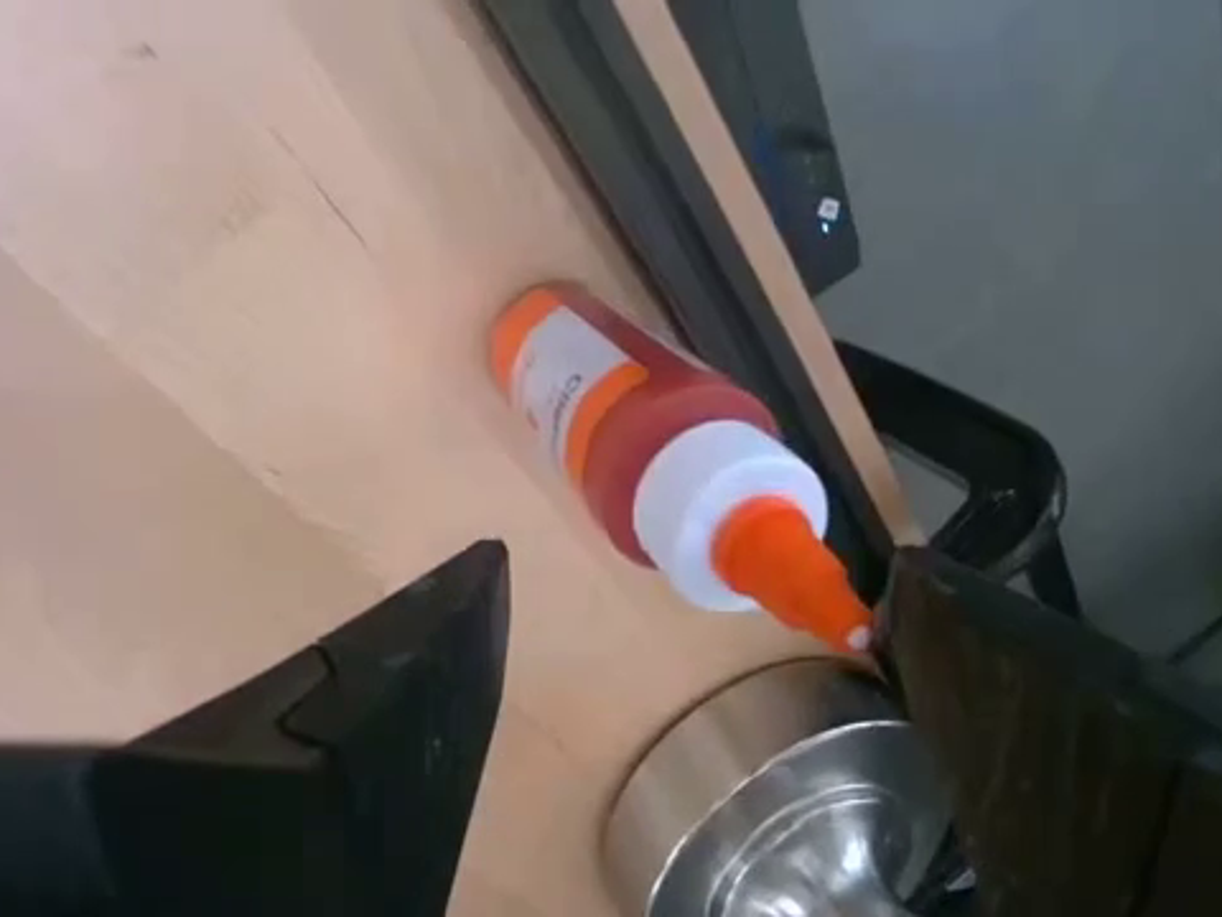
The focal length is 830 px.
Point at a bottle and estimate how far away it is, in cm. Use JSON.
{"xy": [706, 497], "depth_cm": 12.5}
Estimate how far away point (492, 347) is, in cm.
19.8
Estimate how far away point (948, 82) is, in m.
1.260
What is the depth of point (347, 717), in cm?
6.0
